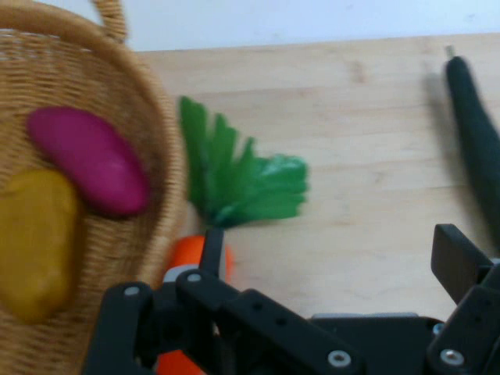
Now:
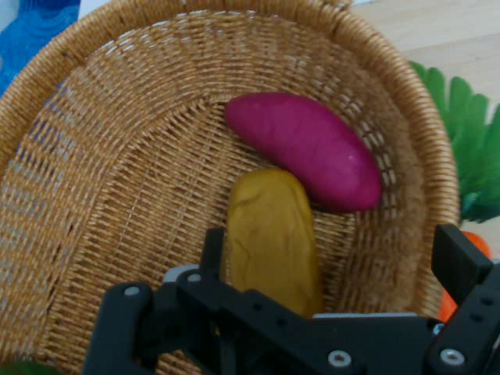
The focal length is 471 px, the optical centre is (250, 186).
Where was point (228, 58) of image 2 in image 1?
[39, 77]
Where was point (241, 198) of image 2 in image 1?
[7, 190]
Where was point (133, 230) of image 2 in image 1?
out of view
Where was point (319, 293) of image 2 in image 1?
[63, 280]
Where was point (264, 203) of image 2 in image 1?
[28, 198]
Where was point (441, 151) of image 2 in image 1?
[174, 161]
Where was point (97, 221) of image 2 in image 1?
out of view
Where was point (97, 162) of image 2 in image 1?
out of view
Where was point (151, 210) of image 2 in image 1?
out of view
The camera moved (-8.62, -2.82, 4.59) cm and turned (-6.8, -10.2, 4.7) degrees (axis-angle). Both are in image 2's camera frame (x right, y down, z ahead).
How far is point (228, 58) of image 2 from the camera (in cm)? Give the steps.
Match in image 1: (39, 77)
Lens distortion: small
Corrected for the turn = (39, 77) rotated by (6.8, 10.2, -4.7) degrees = (118, 39)
Parallax in x = 118 - 228 = -110 px
Pixels from centre = 118 - 250 = -132 px
Depth = (focal length * move right - pixels from centre * move ahead) / parallax = (471 * (-8.62) - (-132) * 4.59) / (-110) = (-4060.02 - (-605.88)) / (-110) = -3454.14 / (-110) = 31.4 cm
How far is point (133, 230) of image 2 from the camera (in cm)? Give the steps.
Match in image 1: out of view, so can't triangulate
Depth by eye ~ 31.8 cm
